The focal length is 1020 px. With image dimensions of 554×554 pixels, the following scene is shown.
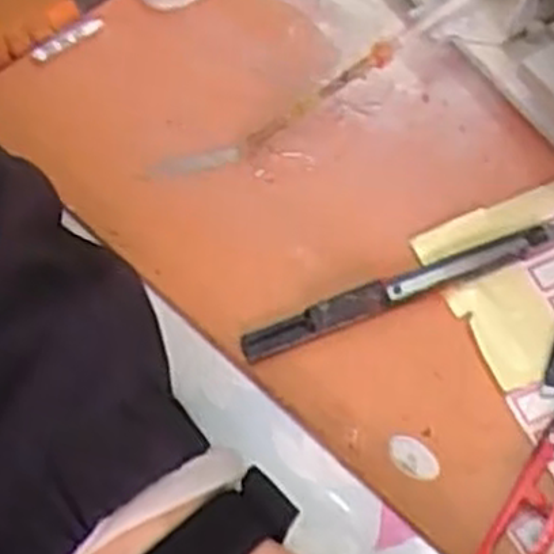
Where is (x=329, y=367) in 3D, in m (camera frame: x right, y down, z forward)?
(0.020, 0.034, 0.383)

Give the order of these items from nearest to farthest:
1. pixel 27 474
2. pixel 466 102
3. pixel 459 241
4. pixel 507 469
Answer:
pixel 27 474 → pixel 507 469 → pixel 459 241 → pixel 466 102

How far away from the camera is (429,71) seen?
17.92 inches

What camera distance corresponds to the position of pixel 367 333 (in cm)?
39.1

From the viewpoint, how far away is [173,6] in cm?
48.5

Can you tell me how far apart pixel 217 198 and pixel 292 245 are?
0.04 m

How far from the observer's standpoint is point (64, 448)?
31.0cm

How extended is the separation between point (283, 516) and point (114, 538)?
5.4 centimetres

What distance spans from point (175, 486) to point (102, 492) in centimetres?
2.3

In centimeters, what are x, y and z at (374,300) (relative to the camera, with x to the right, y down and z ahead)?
(3.7, 0.9, 39.1)

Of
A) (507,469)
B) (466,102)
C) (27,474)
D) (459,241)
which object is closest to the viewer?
(27,474)

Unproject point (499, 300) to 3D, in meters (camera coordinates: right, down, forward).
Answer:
(0.086, 0.009, 0.395)

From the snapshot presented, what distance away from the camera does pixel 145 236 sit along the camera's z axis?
417 mm

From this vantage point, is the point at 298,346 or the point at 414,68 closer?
the point at 298,346

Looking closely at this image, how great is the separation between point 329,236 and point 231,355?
6.5 cm

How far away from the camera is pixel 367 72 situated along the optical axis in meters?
0.44

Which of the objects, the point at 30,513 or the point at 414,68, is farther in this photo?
the point at 414,68

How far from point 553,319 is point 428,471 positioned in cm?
7.8

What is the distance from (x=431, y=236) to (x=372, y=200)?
0.03 meters

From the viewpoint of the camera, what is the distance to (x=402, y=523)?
0.35 metres

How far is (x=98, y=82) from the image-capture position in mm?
463

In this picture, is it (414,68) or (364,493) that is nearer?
(364,493)

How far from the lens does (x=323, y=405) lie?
37.5 cm
